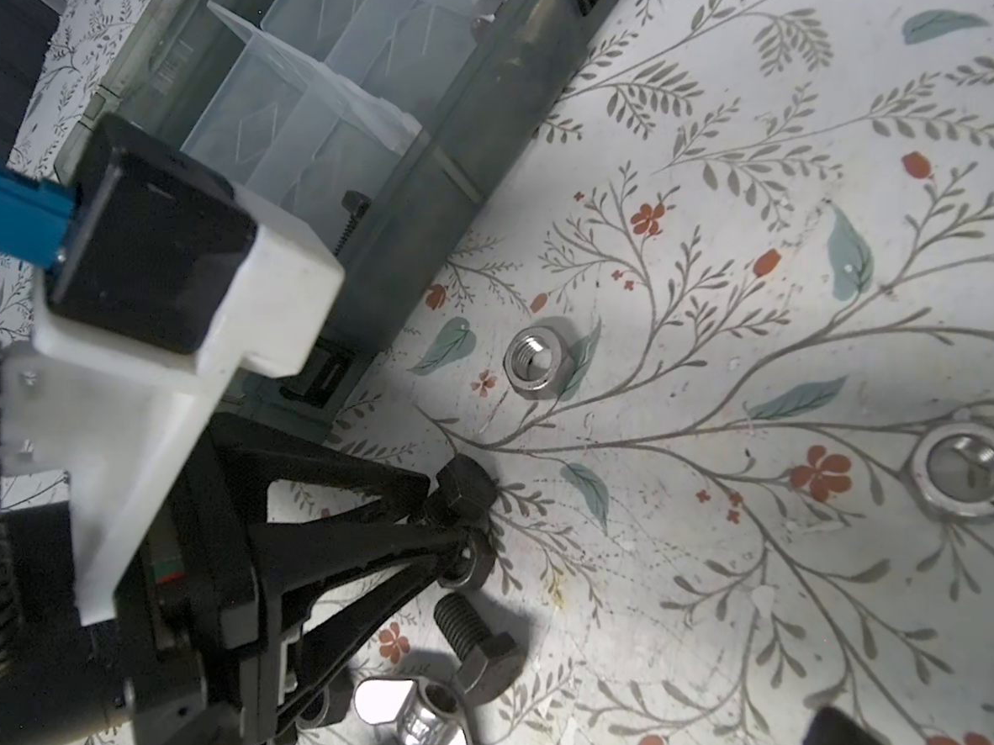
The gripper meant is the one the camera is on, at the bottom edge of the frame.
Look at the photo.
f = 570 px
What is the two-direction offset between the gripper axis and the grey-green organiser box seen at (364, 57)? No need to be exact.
Left 7 centimeters, up 11 centimeters
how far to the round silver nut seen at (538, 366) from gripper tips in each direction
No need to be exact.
Right 1 centimeter, up 0 centimeters, forward 14 centimeters
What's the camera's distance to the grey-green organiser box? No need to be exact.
25 centimeters
